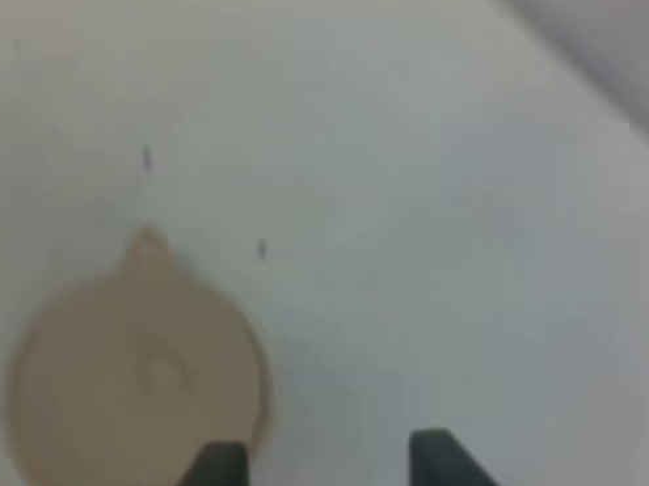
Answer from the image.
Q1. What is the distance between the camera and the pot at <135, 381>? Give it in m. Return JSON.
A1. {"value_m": 0.330}

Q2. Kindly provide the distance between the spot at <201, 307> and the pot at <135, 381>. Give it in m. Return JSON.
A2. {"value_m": 0.044}

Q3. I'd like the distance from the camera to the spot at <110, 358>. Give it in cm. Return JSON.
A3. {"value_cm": 33.0}

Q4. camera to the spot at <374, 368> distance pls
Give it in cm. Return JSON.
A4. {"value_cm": 36.5}

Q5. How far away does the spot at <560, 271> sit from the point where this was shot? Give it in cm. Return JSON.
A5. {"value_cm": 41.4}

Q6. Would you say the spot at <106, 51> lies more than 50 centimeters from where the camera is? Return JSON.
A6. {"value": false}

